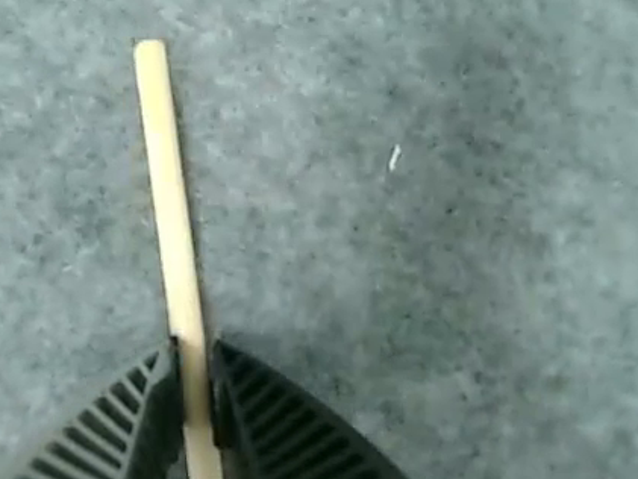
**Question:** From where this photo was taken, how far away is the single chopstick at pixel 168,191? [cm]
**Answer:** 14.0 centimeters.

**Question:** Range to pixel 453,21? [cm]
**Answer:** 15.6 centimeters.

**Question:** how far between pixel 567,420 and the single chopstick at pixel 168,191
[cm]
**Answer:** 9.9 centimeters.

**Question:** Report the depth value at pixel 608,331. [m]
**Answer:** 0.156 meters.

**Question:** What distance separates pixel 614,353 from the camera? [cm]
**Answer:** 15.6 centimeters.

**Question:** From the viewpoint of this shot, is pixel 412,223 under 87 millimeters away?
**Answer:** No.

